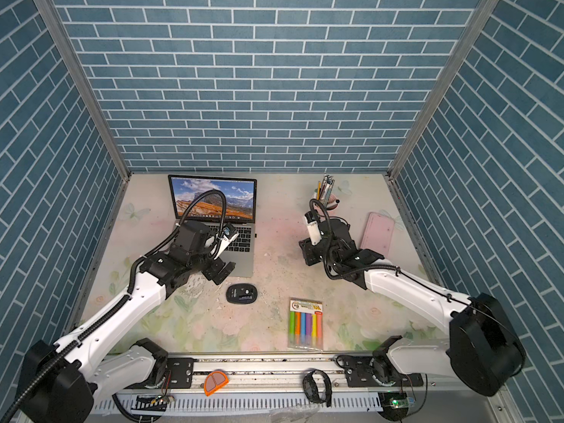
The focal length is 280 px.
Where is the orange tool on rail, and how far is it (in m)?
(215, 380), 0.714 m
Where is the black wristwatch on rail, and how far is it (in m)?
(318, 378), 0.748 m
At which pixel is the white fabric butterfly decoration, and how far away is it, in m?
(131, 213), 1.099 m
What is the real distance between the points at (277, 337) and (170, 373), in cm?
30.5
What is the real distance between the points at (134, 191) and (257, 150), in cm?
54.6
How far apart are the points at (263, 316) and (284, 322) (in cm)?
6.6
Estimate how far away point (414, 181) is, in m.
1.130
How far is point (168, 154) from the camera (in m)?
1.198
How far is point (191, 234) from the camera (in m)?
0.597
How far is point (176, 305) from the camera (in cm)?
87.4
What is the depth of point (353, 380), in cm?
74.2
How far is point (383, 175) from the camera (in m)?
1.251
